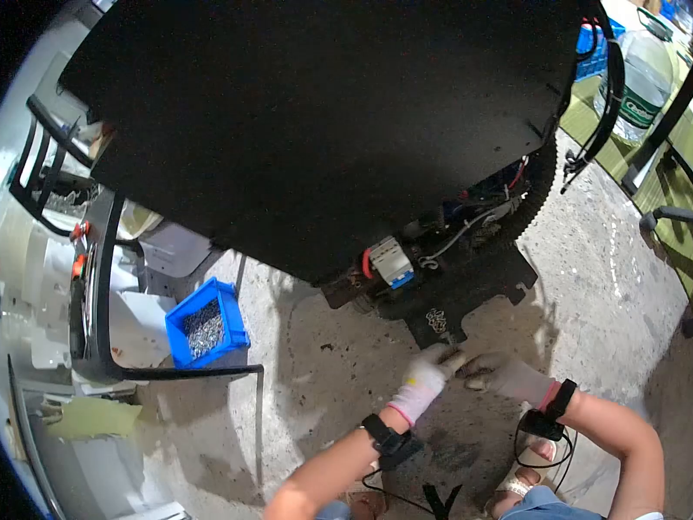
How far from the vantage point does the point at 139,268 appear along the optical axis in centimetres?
75.9

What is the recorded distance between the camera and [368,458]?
26.7 centimetres

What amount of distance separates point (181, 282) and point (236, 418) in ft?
1.590

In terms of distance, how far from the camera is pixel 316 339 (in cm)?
60.5

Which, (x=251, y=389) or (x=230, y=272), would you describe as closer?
(x=251, y=389)

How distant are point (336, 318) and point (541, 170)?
51.6cm

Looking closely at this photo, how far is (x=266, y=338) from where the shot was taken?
0.661m

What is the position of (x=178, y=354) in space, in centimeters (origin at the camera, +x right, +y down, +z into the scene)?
(-53.5, 28.4, 68.2)

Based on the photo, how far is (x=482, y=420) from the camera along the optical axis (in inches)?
17.05

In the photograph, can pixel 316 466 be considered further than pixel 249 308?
No

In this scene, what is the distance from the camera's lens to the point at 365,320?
1.891ft

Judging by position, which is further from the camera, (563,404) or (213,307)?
(213,307)

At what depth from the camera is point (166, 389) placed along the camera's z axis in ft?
2.527

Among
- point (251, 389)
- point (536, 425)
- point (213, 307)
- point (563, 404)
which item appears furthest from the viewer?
point (213, 307)

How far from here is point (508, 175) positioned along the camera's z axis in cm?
35.4

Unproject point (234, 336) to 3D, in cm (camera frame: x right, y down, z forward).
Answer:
(-31.3, 20.3, 67.1)

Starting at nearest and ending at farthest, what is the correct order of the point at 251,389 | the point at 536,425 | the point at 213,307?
the point at 536,425 < the point at 251,389 < the point at 213,307

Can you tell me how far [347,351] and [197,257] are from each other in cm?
58.5

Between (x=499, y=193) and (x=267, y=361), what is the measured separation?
642 mm

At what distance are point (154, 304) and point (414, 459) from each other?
916mm

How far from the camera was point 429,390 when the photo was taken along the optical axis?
1.008 feet

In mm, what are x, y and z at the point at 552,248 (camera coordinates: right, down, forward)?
(465, -34, 477)

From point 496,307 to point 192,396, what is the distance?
0.950 meters
